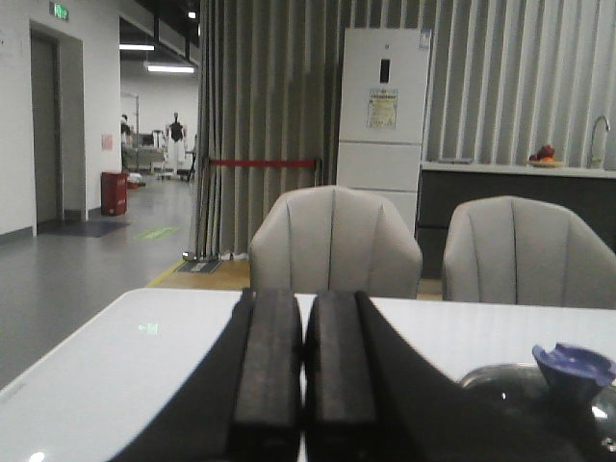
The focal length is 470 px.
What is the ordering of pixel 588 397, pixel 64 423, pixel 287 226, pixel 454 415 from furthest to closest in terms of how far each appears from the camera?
pixel 287 226 > pixel 64 423 > pixel 588 397 > pixel 454 415

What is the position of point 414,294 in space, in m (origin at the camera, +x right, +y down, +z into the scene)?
(0.289, 0.231, 1.296)

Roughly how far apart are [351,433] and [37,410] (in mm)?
542

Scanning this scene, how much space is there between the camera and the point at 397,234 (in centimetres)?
134.9

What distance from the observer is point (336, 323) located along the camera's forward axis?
0.342 ft

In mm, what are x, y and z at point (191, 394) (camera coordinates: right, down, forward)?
(-19, 30, 78)

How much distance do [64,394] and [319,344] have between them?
0.541 metres

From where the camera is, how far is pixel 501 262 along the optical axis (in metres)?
1.370

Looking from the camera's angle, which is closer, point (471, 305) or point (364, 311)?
point (364, 311)

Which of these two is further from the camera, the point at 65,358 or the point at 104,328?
the point at 104,328

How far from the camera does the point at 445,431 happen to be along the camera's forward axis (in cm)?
6.9

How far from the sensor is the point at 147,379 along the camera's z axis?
570mm

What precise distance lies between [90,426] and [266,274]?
0.837 m

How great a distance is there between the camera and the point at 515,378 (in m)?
0.413

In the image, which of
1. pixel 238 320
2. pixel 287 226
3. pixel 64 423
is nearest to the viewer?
pixel 238 320

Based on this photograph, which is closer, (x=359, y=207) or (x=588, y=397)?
(x=588, y=397)

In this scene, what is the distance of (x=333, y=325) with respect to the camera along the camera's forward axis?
0.103 meters

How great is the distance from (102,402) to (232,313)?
499mm

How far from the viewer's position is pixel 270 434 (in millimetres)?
75

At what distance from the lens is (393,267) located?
1.332 m

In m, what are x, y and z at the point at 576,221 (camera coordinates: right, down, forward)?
(0.756, 0.034, 1.348)

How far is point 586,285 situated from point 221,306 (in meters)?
1.016

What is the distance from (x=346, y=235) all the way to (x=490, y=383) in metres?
1.004
